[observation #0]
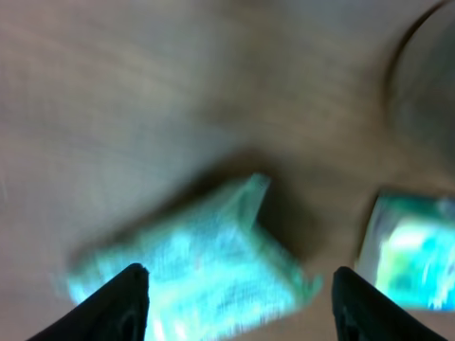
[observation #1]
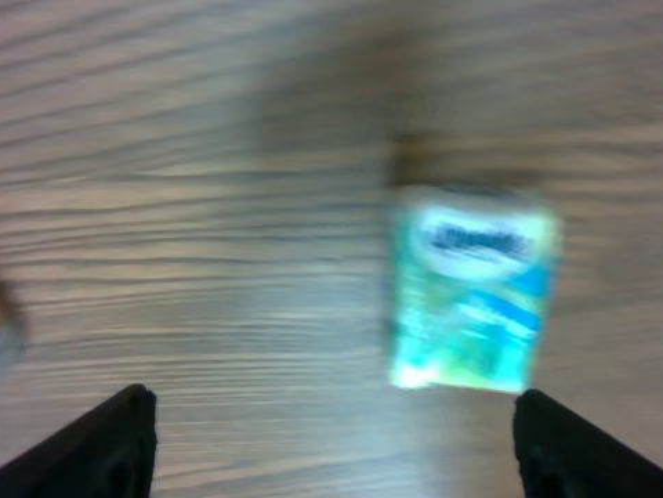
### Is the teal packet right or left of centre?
Right

